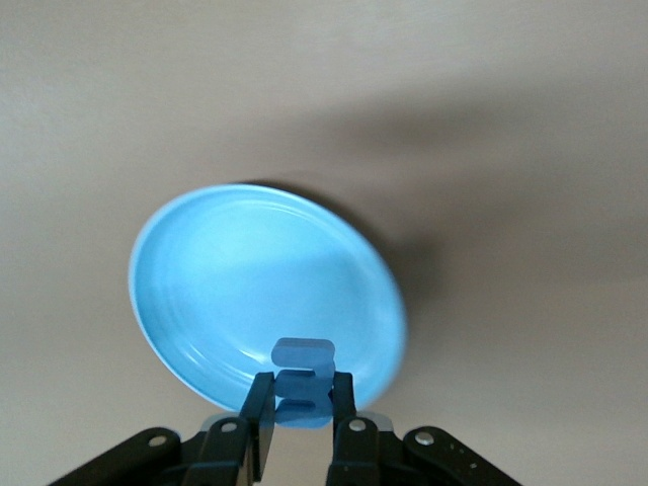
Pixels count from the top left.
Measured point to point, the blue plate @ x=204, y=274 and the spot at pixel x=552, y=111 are 0.247 metres apart.
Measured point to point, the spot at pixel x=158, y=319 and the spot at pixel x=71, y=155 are 0.135 metres apart.
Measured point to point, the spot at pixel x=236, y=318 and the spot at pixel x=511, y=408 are 0.223 metres apart.
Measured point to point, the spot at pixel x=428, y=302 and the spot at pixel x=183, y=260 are 0.179 metres apart.
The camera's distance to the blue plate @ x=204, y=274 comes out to 0.291 metres.
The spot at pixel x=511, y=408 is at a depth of 0.299 metres.
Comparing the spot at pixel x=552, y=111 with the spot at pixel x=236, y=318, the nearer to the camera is the spot at pixel x=552, y=111.
